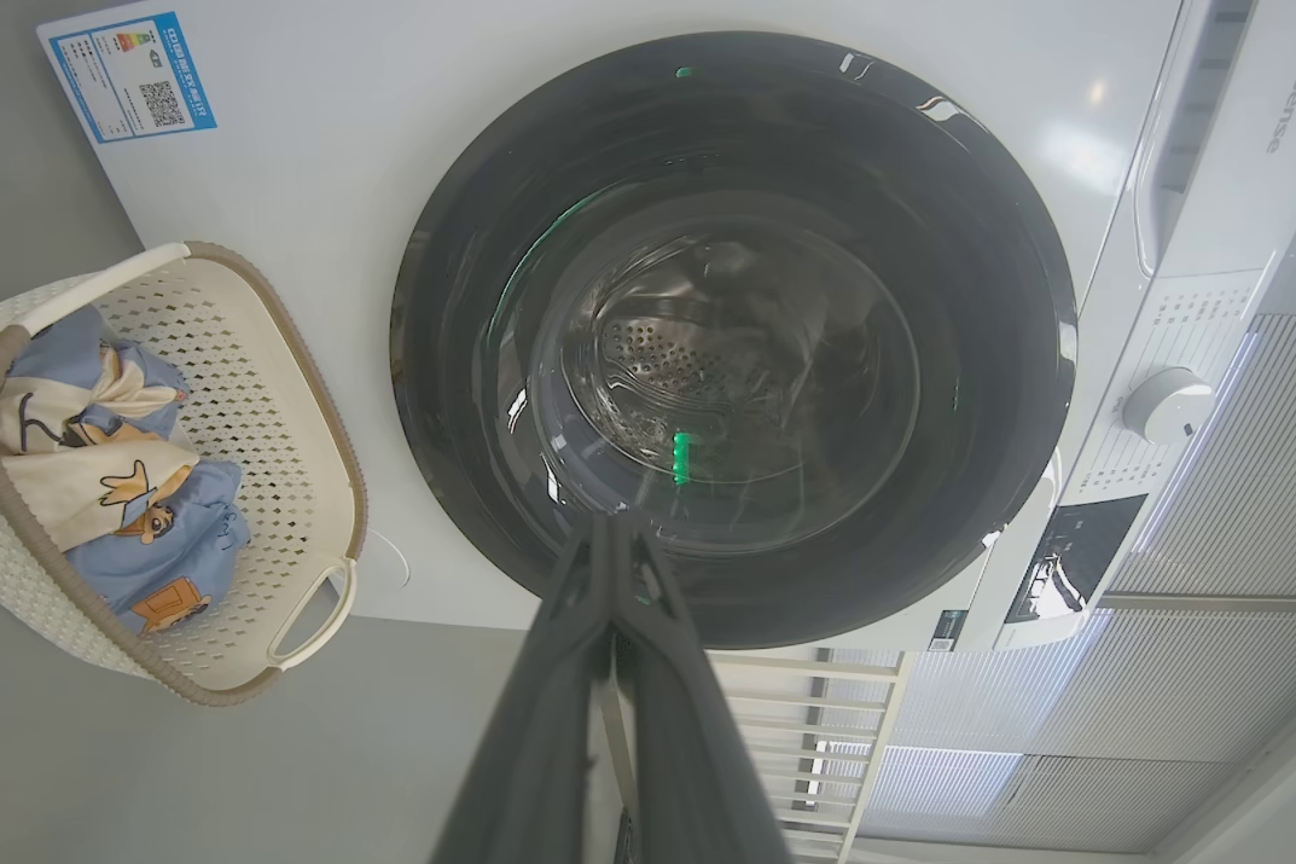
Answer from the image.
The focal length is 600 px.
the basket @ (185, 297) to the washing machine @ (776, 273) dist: 43.4 cm
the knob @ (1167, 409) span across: 5.2 cm
